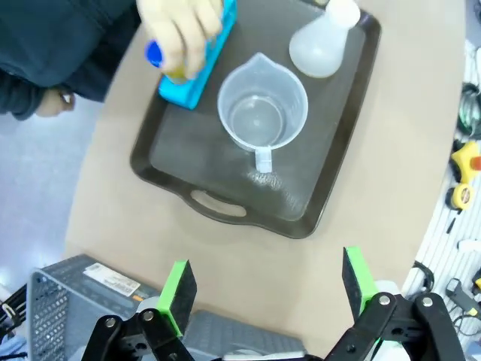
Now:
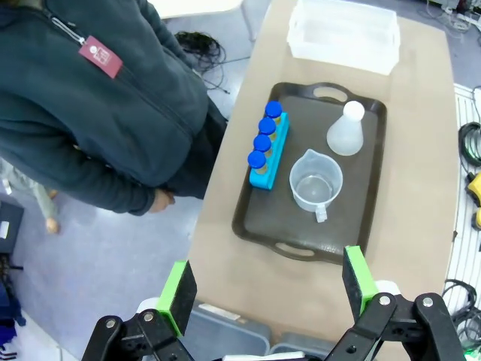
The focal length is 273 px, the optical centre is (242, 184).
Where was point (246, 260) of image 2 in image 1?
[149, 209]
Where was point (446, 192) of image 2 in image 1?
[435, 159]
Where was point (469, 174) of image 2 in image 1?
[455, 140]
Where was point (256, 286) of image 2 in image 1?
[161, 246]
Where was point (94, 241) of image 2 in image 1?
[14, 155]
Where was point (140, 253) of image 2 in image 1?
[60, 167]
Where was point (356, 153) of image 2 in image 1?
[329, 77]
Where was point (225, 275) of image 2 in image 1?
[120, 227]
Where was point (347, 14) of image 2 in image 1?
out of view
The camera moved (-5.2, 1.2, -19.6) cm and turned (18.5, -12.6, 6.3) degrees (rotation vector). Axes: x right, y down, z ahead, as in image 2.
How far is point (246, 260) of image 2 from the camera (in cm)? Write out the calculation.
In image 1: (149, 209)
Lens distortion: small
Corrected for the turn = (149, 209) rotated by (-18.5, 12.6, -6.3) degrees = (216, 308)
Disparity in y = 308 - 260 = 48 px
Pixels from centre = 308 - 184 = 124 px
Depth = (focal length · move down - pixels from centre · move ahead) / disparity = (273 · 1.2 - 124 · (-19.6)) / 48 = (327.6 - (-2430.4)) / 48 = 2758 / 48 = 57.5 cm
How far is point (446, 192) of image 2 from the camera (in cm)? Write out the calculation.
In image 1: (435, 159)
Lens distortion: too large to triangulate
Depth ≈ 51.7 cm
